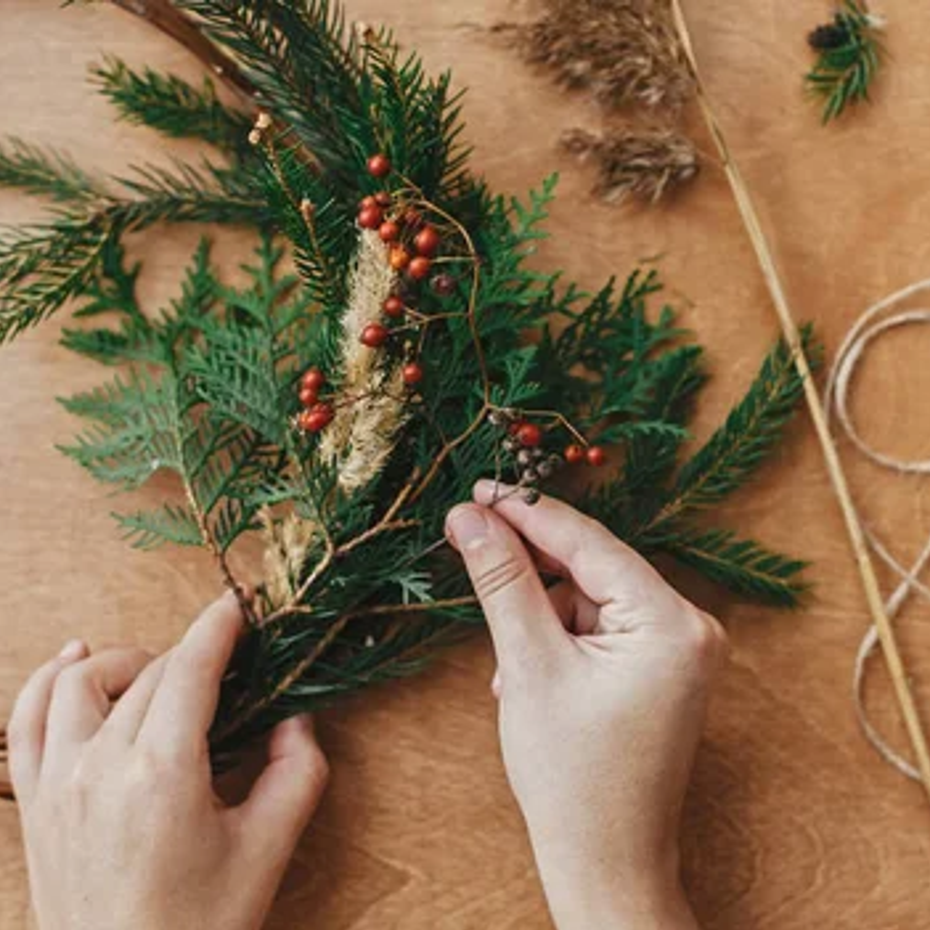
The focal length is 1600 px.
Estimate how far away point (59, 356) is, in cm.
68.3
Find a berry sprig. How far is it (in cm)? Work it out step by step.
Position in the image: (536, 449)
Opposite edges: (491, 425), (602, 465)
Size in the image = sqrt((602 - 491)^2 + (465 - 425)^2) = 118 px
True size ≈ 4.3 cm
Depth = focal length * true size / size in the image = 1600 * 4.3 / 118 = 58.3 cm
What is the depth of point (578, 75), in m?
0.684
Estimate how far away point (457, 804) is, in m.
0.675
